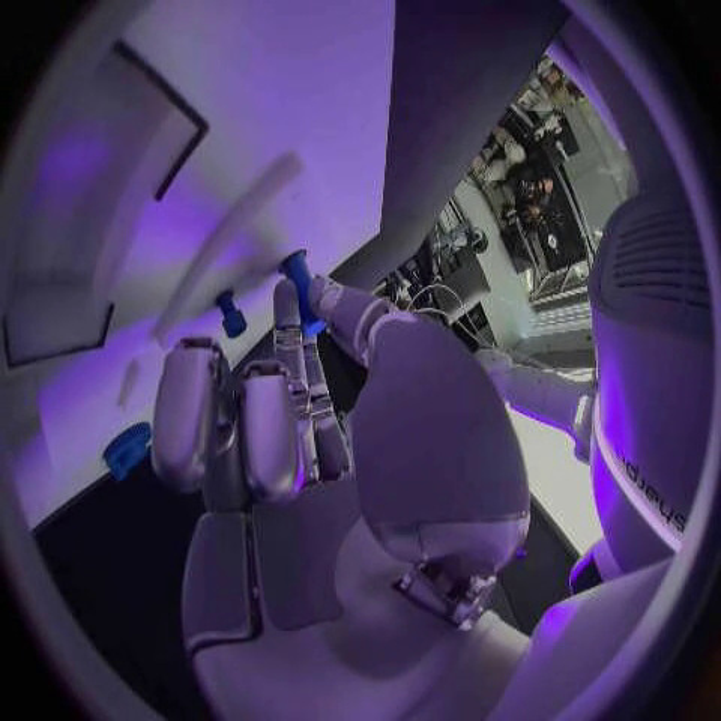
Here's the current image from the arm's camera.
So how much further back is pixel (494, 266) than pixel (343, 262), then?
2.27m.
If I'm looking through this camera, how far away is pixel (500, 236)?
2.36m.
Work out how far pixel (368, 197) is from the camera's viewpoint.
0.13m.
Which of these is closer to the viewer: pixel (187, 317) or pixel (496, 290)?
Pixel (187, 317).
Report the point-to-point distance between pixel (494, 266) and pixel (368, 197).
3.32m.
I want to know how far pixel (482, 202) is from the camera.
2.27m.
